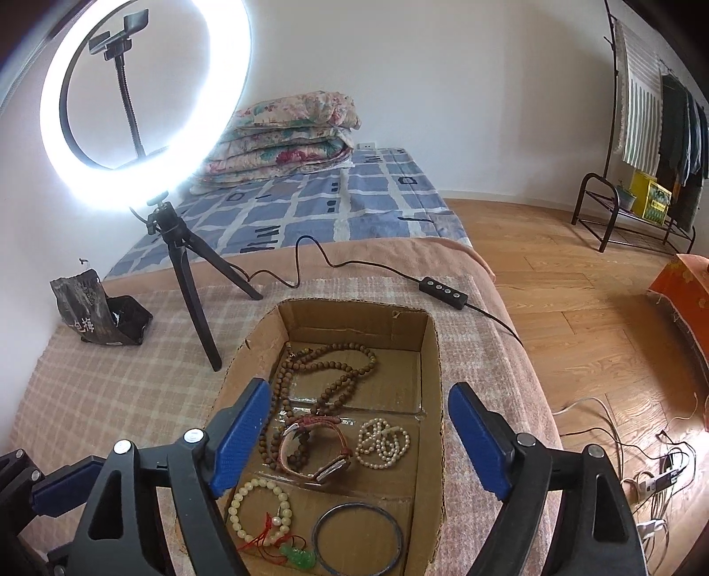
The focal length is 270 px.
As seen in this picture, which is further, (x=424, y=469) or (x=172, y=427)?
(x=172, y=427)

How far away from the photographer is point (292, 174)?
93.7 centimetres

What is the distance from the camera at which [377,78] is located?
1.014 meters

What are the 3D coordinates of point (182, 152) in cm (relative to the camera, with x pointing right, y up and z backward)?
(-15.4, 13.7, -17.6)

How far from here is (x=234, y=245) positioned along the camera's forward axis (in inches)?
21.90

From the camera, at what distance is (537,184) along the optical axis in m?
1.325

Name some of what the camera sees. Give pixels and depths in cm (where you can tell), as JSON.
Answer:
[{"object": "dark bangle", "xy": [356, 538]}, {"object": "cream bead bracelet", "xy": [259, 509]}, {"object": "small pearl bracelet", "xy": [383, 443]}, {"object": "brown bead necklace", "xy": [328, 363]}, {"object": "black tripod", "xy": [186, 275], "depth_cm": 26.6}, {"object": "red strap", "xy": [317, 448], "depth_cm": 21.9}]

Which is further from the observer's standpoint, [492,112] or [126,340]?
[492,112]

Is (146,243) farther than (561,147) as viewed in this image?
No

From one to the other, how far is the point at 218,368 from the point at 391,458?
0.225 metres

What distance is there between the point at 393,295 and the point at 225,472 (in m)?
0.324

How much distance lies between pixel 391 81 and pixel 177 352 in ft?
4.801

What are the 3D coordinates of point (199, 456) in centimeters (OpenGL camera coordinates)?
(-4.7, -4.4, -6.2)

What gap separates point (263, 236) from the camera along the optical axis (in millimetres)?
571

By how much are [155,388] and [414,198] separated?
2.314 ft

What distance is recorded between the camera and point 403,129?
1.208m

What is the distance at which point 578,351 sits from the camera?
2.057 feet

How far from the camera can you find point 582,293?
0.807 meters
